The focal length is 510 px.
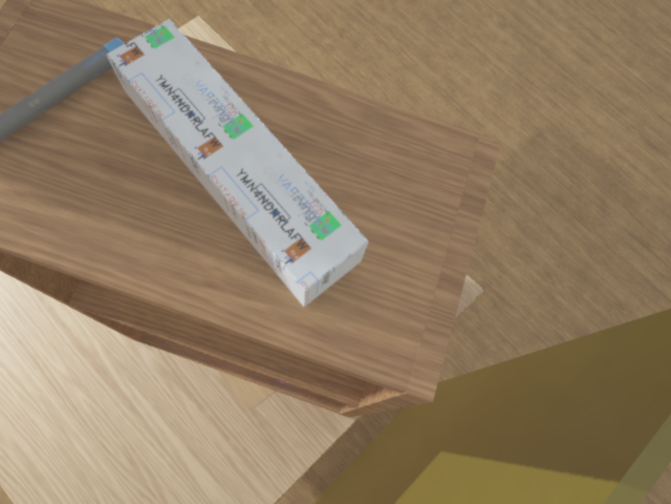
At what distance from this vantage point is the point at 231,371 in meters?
0.784

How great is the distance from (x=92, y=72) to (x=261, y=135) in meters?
0.132

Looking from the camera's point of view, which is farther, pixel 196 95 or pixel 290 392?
pixel 290 392

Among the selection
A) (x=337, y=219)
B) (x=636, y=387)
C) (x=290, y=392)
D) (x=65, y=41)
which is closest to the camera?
(x=337, y=219)

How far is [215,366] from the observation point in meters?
0.785

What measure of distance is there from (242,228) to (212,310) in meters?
0.051

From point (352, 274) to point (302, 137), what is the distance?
0.100 metres

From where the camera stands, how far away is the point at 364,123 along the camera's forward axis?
1.144 feet

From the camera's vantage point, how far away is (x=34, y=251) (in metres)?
0.305

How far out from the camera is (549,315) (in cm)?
183.6

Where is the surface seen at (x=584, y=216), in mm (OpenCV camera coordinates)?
(958, -135, 1973)

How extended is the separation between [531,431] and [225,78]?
522mm

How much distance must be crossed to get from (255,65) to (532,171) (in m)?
1.868

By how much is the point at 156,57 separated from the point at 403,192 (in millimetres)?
172

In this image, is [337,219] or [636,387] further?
[636,387]

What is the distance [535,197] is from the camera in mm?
1985

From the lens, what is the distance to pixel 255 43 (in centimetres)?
212.7

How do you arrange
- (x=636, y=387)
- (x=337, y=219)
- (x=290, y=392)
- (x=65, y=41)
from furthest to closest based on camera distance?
(x=290, y=392)
(x=636, y=387)
(x=65, y=41)
(x=337, y=219)

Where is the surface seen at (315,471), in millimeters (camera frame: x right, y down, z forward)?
(-65, 692, 1619)

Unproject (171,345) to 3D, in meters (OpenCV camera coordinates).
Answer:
(-0.252, 0.144, 0.790)

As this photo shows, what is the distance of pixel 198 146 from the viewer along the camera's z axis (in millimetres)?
292

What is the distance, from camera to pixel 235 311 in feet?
0.990
